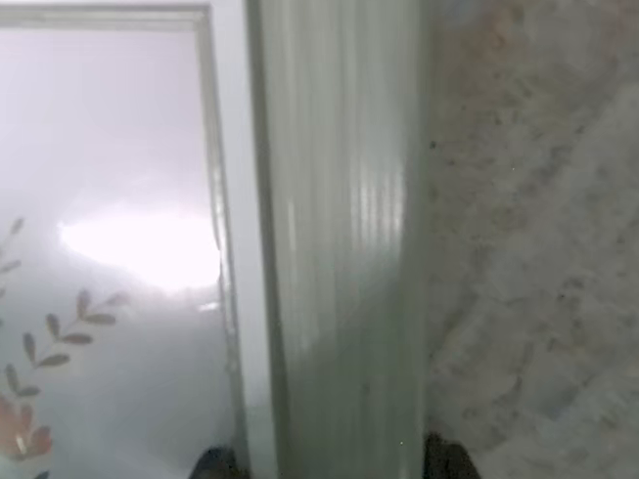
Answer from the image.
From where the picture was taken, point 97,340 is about 0.10 m away.
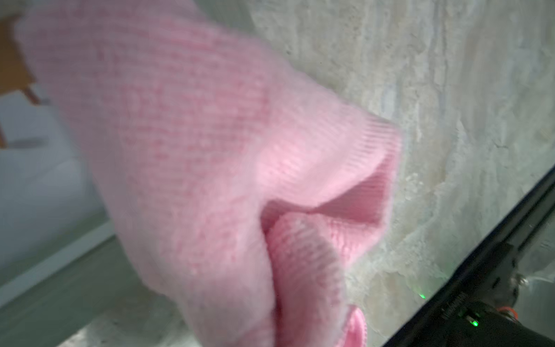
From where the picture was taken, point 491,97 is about 0.22 m away.
